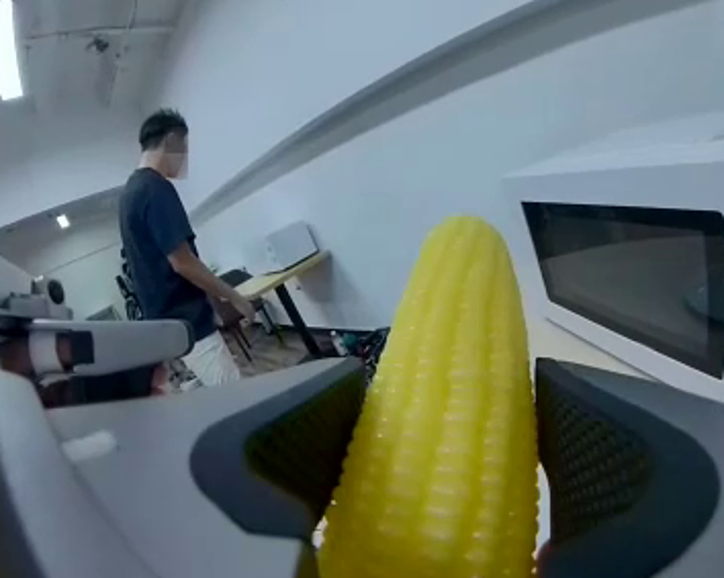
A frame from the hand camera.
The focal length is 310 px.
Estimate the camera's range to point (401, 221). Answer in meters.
1.642 m.
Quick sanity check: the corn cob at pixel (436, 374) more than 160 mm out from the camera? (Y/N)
N.
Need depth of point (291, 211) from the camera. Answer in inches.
89.3 in.
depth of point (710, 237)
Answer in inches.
5.0 in.
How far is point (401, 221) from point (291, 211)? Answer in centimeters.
98.5 cm.
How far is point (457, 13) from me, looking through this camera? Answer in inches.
31.2 in.
